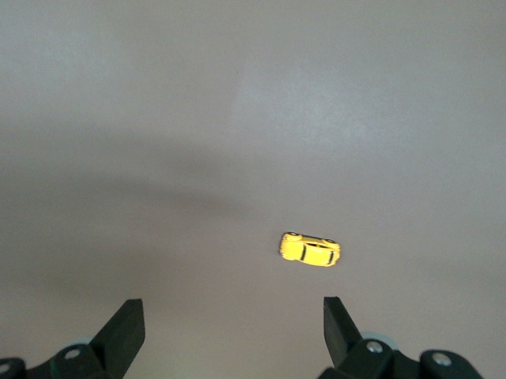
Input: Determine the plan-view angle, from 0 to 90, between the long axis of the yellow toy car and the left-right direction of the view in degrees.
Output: 5
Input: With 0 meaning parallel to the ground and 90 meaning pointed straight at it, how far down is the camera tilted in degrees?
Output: 79
